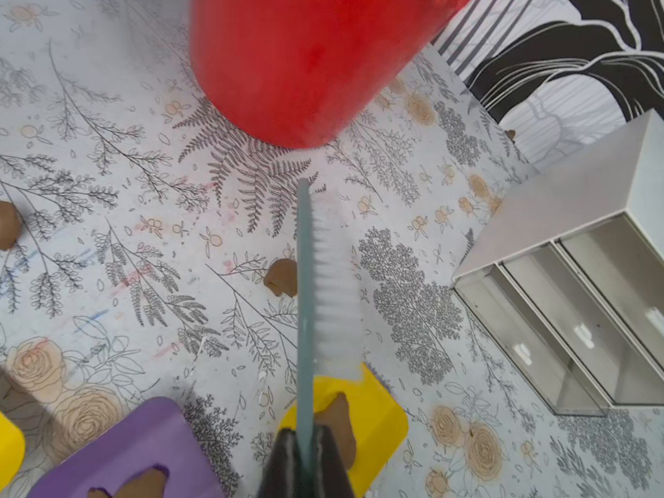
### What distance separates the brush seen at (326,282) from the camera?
4.8 inches

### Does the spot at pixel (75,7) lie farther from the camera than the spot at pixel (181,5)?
No

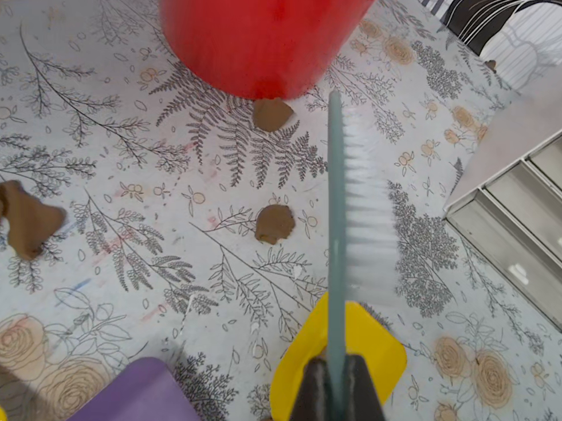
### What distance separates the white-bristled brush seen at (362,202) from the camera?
4.7 inches

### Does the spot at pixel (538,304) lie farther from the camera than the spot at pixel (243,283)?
Yes

